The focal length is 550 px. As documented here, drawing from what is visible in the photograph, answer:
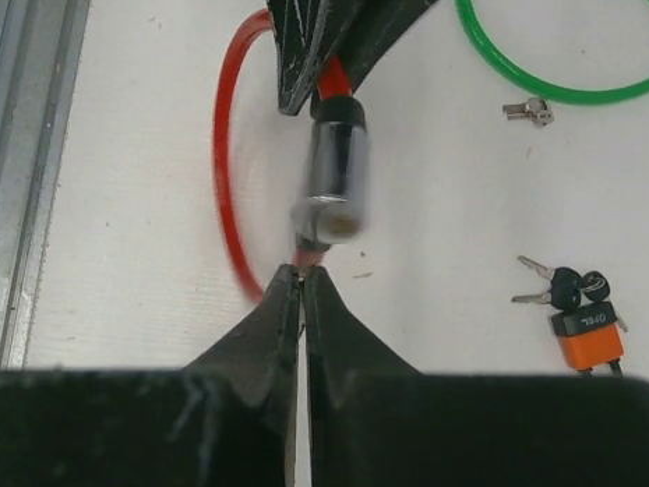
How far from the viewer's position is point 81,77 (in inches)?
16.18

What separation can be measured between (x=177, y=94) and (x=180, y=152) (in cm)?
4.9

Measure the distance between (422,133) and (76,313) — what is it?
0.982 feet

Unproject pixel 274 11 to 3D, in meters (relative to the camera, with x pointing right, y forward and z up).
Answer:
(-0.022, 0.233, 0.102)

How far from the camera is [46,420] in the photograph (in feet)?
0.11

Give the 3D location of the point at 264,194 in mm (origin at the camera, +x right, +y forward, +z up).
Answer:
(-46, 416, 38)

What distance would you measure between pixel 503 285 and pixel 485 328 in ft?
0.12

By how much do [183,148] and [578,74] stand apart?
13.86 inches

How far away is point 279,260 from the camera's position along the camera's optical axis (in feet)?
1.34

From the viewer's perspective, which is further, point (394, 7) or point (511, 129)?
point (511, 129)

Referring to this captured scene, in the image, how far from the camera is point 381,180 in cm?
43.3

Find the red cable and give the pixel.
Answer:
[221,143]

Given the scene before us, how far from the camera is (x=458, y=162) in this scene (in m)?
0.45

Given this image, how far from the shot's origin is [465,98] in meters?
0.46

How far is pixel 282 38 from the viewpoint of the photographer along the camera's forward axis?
0.24m

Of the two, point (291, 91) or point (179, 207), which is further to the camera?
point (179, 207)

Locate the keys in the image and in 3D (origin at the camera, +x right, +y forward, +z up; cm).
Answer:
[558, 288], at (18.3, 43.1, -3.5)

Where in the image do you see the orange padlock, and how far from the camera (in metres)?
(586, 339), 0.413 metres

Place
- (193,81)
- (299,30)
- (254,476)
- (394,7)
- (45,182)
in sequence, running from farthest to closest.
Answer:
(193,81) → (45,182) → (299,30) → (394,7) → (254,476)

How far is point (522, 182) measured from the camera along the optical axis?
17.85 inches
